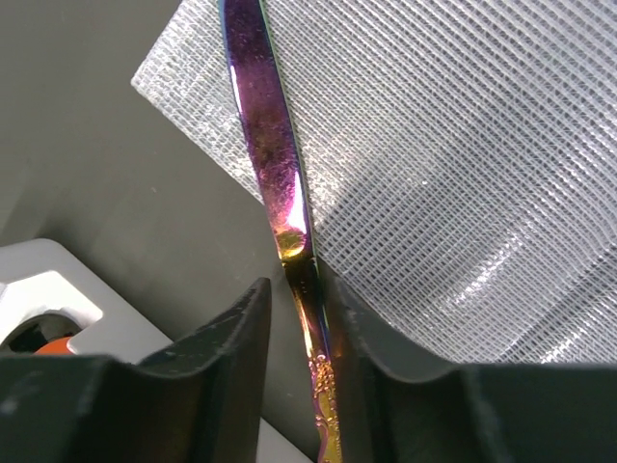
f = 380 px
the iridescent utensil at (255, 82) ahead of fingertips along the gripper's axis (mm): 49
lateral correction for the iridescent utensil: left
